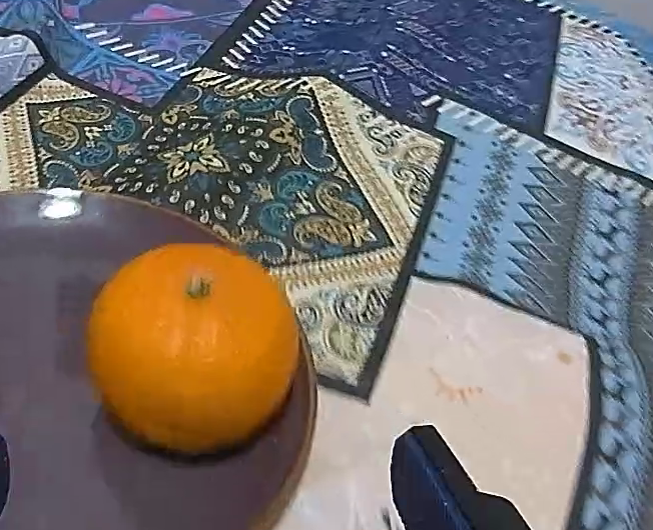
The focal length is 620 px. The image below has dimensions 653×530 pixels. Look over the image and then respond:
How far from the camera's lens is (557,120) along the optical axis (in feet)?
1.226

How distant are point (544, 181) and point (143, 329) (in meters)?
0.263

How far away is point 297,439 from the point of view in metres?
0.193

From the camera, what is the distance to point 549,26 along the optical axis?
1.381 feet

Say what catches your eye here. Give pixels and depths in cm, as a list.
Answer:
- round purple plate (23, 353): 20.6 cm
- patterned patchwork cloth (516, 180): 34.5 cm

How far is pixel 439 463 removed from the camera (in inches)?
3.98

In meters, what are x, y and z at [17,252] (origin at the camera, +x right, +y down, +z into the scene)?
(-0.127, -0.006, 0.233)

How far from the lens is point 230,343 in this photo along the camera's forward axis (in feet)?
0.568

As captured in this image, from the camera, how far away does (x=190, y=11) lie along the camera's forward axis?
397mm

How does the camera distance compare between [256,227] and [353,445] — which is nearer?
[353,445]

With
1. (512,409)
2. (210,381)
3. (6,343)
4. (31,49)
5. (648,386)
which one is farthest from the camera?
(31,49)

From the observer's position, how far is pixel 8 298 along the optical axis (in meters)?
0.219

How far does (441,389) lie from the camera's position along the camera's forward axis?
237 mm

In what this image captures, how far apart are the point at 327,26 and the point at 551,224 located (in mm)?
198

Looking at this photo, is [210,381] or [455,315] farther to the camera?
[455,315]

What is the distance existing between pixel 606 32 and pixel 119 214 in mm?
389

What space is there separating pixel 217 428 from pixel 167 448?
0.021 metres

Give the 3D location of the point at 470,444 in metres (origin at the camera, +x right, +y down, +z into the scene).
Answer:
(0.055, 0.065, 0.221)
